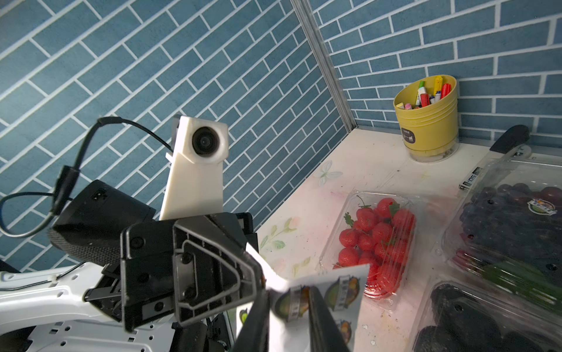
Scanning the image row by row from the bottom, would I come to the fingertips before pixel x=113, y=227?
yes
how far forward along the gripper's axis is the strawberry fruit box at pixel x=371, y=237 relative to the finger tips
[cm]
25.0
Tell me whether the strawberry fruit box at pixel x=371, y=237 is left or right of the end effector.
right
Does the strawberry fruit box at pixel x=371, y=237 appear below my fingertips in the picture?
no
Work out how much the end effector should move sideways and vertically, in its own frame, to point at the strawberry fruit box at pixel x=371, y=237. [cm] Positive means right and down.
17.5, 18.4
